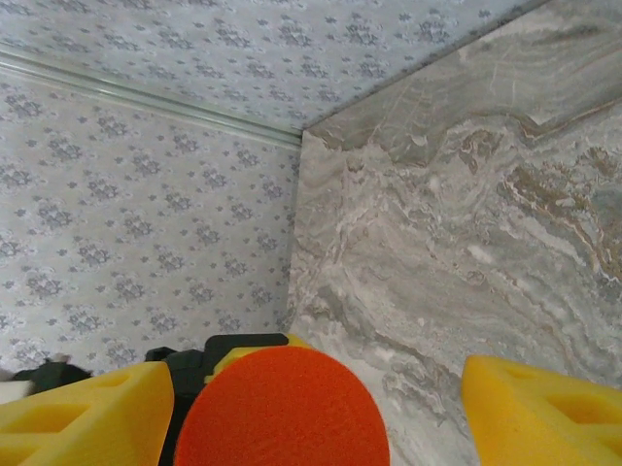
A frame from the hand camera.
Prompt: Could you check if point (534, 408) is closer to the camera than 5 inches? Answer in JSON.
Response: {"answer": true}

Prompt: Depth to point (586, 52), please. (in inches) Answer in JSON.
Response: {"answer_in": 13.3}

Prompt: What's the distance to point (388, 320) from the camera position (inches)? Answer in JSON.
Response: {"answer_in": 20.3}

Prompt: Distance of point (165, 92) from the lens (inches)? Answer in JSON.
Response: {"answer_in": 27.6}

